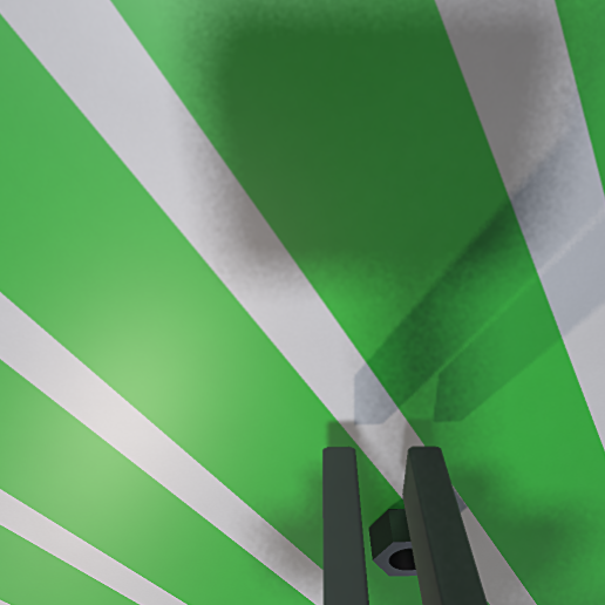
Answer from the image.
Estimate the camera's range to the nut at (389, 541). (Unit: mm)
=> 127 mm, roughly.
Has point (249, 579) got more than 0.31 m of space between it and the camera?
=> no
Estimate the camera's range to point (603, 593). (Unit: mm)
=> Depth: 162 mm.
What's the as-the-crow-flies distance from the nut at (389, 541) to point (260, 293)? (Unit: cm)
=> Somewhere around 8.5 cm.
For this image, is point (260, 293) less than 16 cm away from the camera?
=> yes
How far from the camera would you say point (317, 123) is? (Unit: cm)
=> Roughly 7.4 cm.
